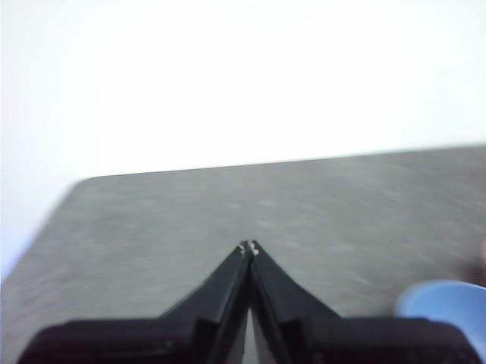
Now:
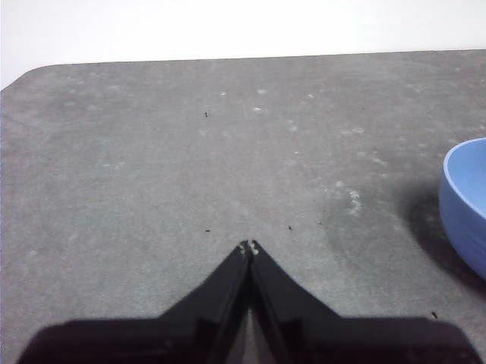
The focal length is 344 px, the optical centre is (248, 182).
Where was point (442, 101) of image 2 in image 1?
[416, 210]
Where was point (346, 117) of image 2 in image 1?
[335, 231]
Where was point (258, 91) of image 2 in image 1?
[263, 202]
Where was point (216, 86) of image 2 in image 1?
[228, 197]
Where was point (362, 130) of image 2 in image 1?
[348, 244]
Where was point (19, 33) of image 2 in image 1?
[65, 154]
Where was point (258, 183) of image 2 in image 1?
hidden
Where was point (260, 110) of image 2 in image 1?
[264, 224]
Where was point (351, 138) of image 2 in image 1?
[339, 254]
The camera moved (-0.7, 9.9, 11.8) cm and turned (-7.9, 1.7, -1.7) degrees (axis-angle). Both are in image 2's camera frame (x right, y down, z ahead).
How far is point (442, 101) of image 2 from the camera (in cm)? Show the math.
Match in image 1: (416, 210)
Lens distortion: small
With the camera's turn undone = (416, 210) rotated by (7.9, -1.7, 1.7) degrees = (403, 167)
Parallax in y = 167 - 101 = 66 px
Pixels from centre = 167 - 182 = -15 px
Depth = (focal length * move down - pixels from centre * move ahead) / parallax = (344 * 9.9 - (-15) * 11.8) / 66 = (3405.6 - (-177)) / 66 = 3582.6 / 66 = 54.3 cm
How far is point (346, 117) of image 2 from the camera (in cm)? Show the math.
Match in image 1: (335, 231)
Lens distortion: small
With the camera's turn undone = (335, 231) rotated by (7.9, -1.7, 1.7) degrees = (323, 185)
Parallax in y = 185 - 117 = 68 px
Pixels from centre = 185 - 182 = 3 px
Depth = (focal length * move down - pixels from centre * move ahead) / parallax = (344 * 9.9 - 3 * 11.8) / 68 = (3405.6 - 35.4) / 68 = 3370.2 / 68 = 49.6 cm
